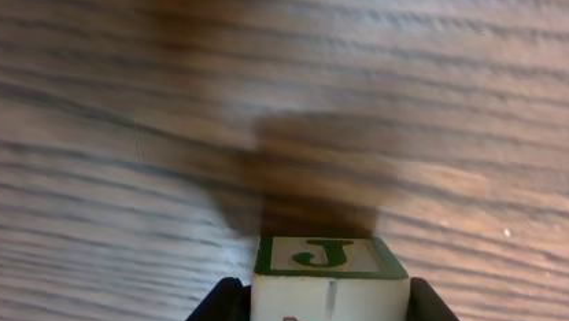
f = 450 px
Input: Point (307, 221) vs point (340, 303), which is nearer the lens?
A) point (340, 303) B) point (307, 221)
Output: A
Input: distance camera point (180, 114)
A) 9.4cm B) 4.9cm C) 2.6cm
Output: A
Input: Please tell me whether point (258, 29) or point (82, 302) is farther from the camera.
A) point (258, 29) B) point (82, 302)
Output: B
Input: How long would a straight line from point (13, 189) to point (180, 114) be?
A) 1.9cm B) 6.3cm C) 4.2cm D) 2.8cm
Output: C
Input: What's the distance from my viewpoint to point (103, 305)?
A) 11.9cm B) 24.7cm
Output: A
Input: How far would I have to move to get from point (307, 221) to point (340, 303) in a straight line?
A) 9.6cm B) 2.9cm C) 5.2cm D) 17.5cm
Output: B
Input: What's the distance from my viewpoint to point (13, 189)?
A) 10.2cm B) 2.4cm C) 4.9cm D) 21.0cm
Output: A
